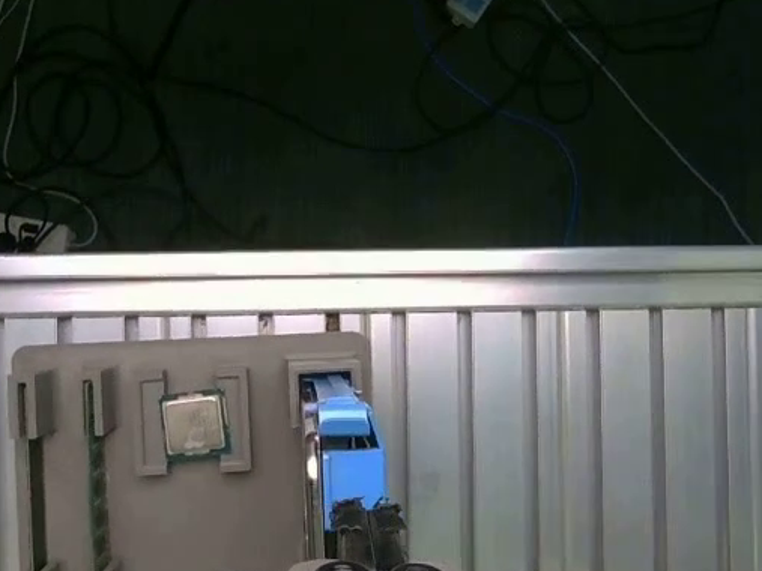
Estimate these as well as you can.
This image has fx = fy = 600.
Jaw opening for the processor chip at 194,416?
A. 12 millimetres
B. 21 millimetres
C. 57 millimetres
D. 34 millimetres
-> D
